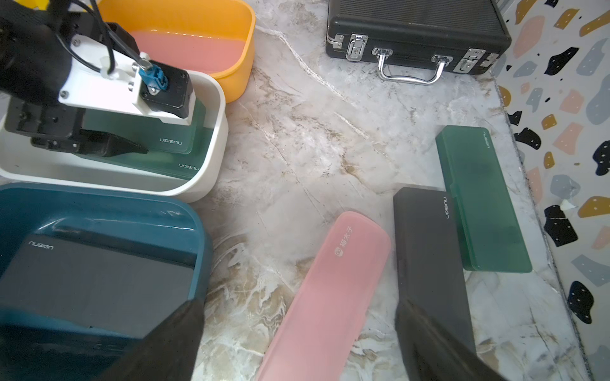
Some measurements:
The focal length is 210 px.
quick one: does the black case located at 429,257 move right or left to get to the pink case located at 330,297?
left
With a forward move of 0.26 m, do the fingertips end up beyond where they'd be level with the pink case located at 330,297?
yes
